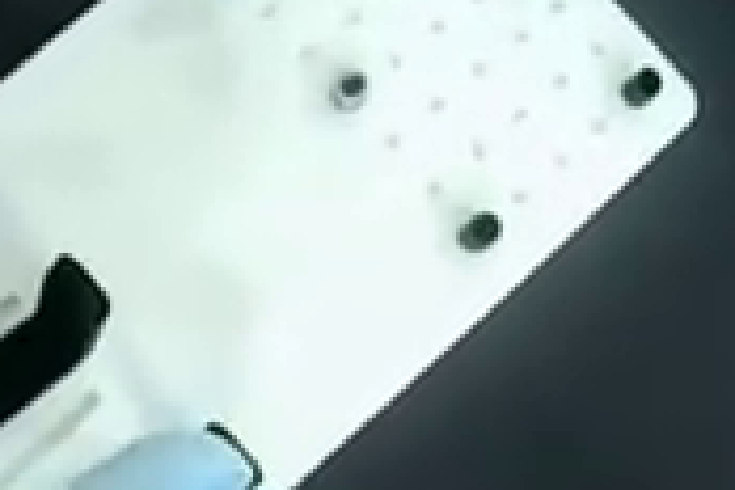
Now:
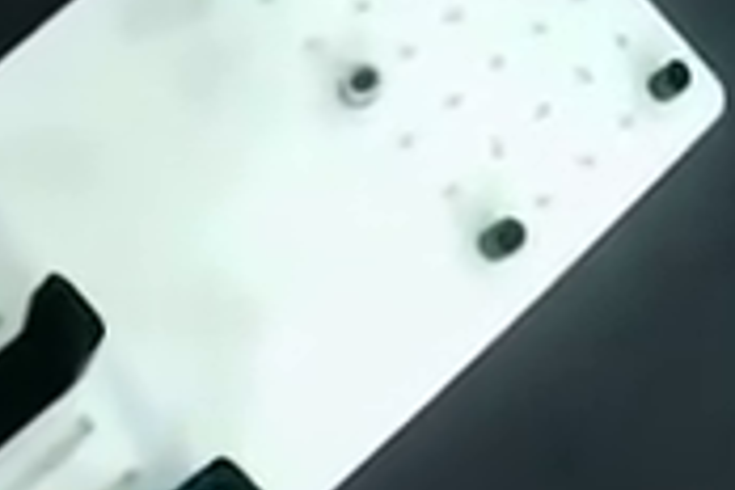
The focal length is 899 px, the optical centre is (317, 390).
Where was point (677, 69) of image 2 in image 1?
[650, 76]
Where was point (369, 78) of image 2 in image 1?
[359, 84]
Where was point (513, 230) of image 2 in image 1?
[491, 224]
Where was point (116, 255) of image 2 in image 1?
[124, 245]
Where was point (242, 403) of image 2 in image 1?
[239, 382]
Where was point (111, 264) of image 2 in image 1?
[119, 252]
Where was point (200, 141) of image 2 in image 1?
[203, 140]
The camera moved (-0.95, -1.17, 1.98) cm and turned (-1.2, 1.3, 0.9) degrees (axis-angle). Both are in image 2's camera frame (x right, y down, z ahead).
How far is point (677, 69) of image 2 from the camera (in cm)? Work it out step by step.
Same point in image 1: (650, 76)
Lens distortion: too large to triangulate
Depth ≈ 25.4 cm
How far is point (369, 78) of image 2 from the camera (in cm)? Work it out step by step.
Same point in image 1: (359, 84)
Lens distortion: too large to triangulate
Depth ≈ 24.7 cm
